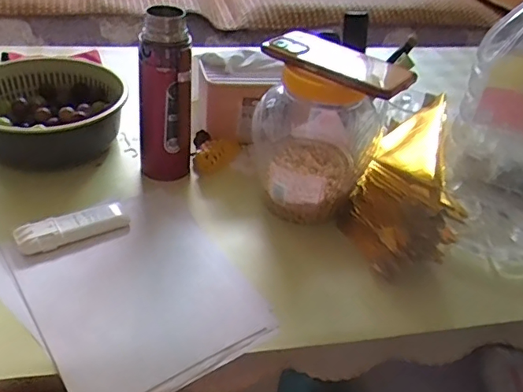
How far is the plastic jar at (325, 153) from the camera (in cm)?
62.7
